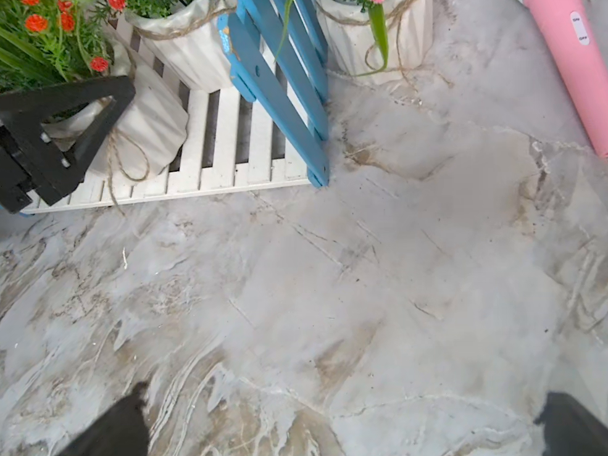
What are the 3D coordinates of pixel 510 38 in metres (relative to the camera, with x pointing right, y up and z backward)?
(0.168, 0.144, -0.308)

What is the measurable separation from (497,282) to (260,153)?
198 millimetres

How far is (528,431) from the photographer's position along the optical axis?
251 millimetres

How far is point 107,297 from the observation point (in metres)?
0.366

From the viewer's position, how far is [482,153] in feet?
0.970

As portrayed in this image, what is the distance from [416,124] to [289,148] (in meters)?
0.103

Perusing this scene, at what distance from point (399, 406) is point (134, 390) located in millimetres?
197

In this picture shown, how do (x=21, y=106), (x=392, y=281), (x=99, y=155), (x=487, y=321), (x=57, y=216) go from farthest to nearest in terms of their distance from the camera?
1. (x=57, y=216)
2. (x=99, y=155)
3. (x=392, y=281)
4. (x=487, y=321)
5. (x=21, y=106)

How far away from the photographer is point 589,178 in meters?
0.268

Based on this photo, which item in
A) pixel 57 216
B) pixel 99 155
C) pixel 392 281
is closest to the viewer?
pixel 392 281

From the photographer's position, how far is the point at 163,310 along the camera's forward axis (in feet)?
1.140

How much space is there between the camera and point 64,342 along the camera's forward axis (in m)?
0.368

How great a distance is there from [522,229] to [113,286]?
322mm

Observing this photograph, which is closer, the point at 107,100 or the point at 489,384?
the point at 489,384

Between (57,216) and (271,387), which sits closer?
(271,387)

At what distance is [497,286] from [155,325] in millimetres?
256

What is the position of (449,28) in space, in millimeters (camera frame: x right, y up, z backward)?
(125, 159, -328)

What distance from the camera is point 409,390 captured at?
0.277m

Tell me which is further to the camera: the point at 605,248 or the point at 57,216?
the point at 57,216

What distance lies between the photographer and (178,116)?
1.141 ft

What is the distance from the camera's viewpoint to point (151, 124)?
324 millimetres

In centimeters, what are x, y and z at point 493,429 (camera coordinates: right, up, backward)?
(11.7, -11.4, -25.7)
